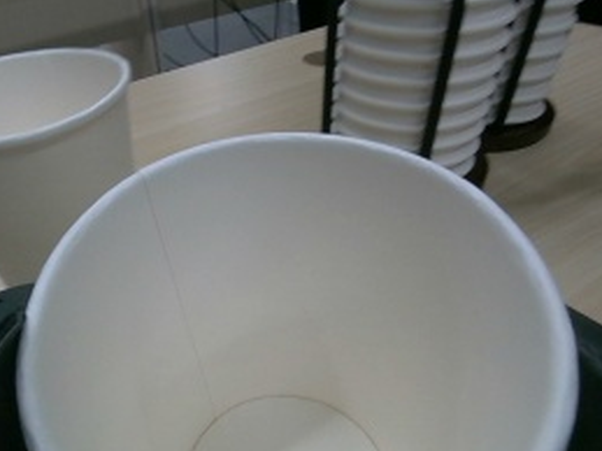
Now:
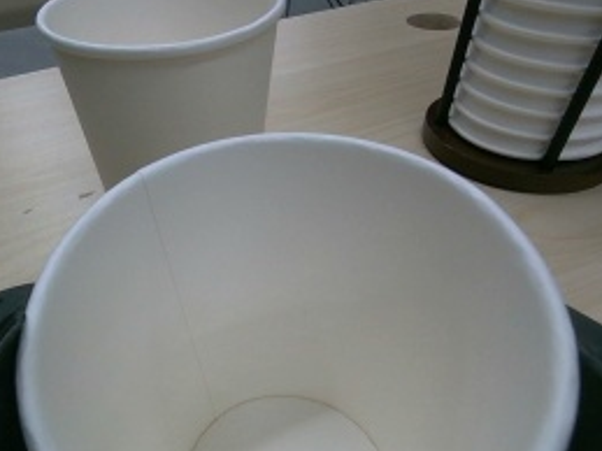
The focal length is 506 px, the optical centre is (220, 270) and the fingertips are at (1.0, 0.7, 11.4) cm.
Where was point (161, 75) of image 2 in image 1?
[30, 161]
